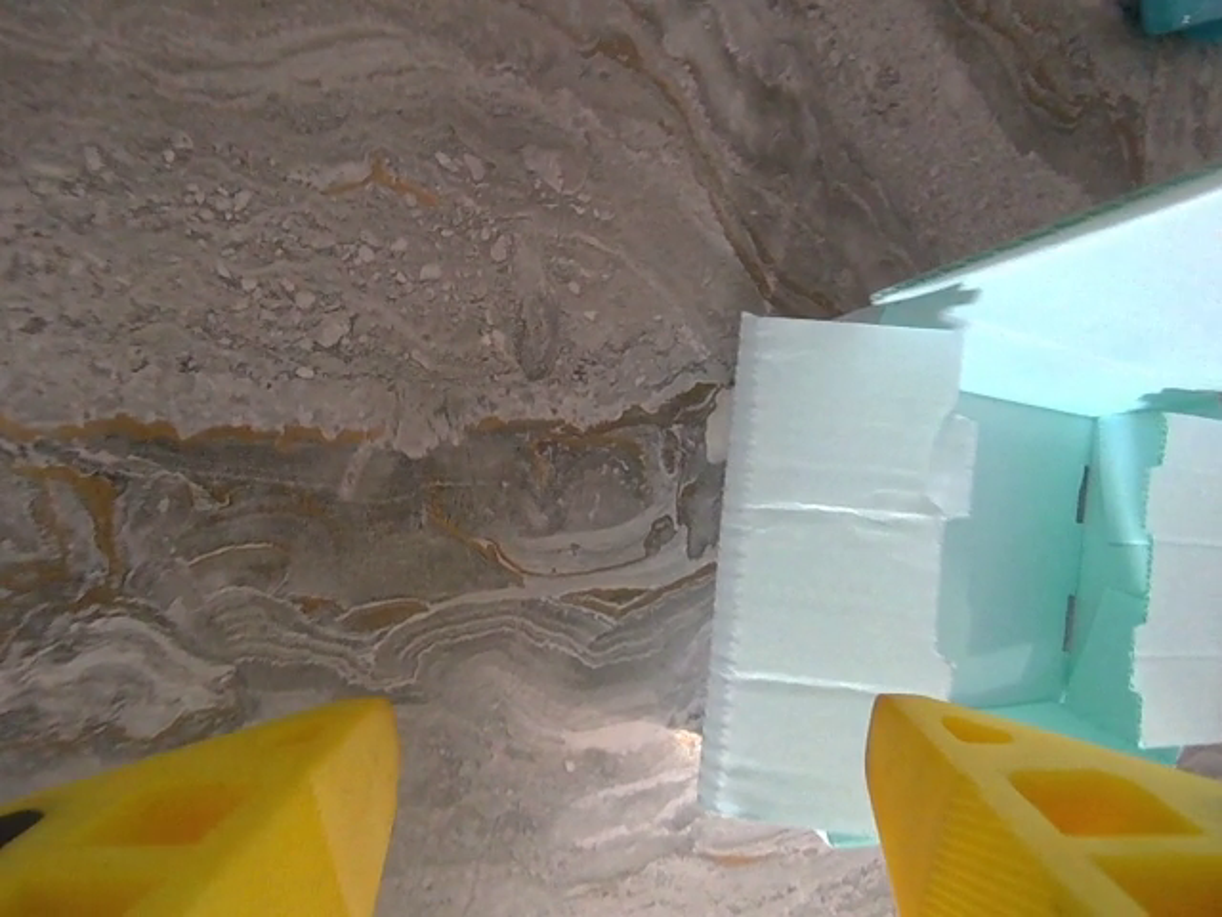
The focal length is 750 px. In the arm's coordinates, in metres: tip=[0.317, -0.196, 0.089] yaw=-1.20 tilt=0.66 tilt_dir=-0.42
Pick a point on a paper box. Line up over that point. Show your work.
Paper box: at (978, 400)
Spot straight below the gripper: (464, 626)
Gap right in the picture ≈ 0.159 m
Gap up in the picture ≈ 0.053 m
Picture right, in the arm's axes = (cos(yaw), sin(yaw)) = (cos(-1.20), sin(-1.20)) = (0.362, -0.932)
Picture up, in the arm's axes = (-sin(yaw), cos(yaw)) = (0.932, 0.362)
Move = gap right × picture right + gap up × picture up = 0.159 × (0.362, -0.932) + 0.053 × (0.932, 0.362) = (0.107, -0.129) m
Goal = tip + move = (0.317, -0.196) + (0.107, -0.129) = (0.424, -0.325) m
Length of the move = √(0.107² + (-0.129)²) = 0.168 m
Lined up before moving (within 0.02 m)? 0.168 ≥ 0.02, so no
